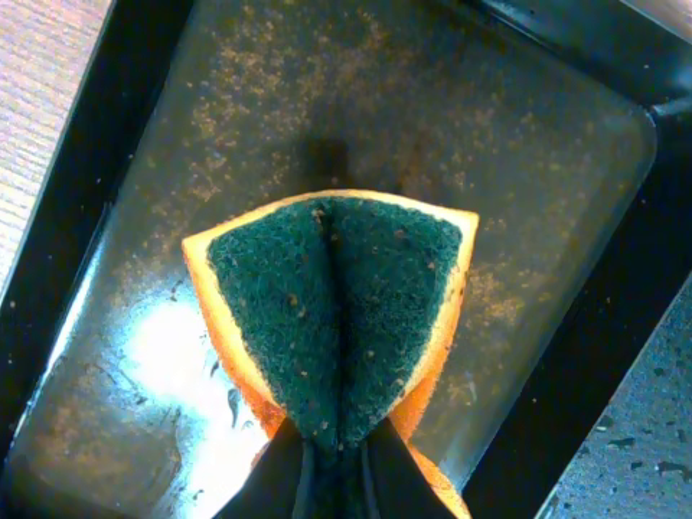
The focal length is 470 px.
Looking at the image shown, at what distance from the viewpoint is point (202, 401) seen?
181 mm

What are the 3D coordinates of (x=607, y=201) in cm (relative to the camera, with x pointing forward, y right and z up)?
(18.1, 10.0, 2.2)

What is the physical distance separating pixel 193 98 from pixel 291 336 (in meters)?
0.112

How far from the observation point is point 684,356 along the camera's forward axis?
197 mm

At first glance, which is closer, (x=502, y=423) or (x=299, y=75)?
(x=299, y=75)

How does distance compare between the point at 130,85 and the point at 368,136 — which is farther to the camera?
the point at 368,136

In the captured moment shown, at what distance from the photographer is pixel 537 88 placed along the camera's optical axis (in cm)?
17.1

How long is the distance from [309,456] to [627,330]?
13.4cm

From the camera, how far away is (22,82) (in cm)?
15.7

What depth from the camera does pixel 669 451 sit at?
0.675 feet

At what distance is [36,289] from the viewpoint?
143 mm

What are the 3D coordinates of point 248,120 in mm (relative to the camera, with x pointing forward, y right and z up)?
(163, -34, 49)

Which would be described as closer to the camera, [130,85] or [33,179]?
[130,85]

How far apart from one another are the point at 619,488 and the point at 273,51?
23.1 cm

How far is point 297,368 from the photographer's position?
8.0cm

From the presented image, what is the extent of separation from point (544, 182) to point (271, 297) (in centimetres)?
13.2

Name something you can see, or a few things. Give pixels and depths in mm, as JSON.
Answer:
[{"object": "sponge", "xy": [335, 312], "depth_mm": 88}, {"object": "rectangular black tray", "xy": [117, 216], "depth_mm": 165}]

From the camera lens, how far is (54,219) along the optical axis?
135 mm
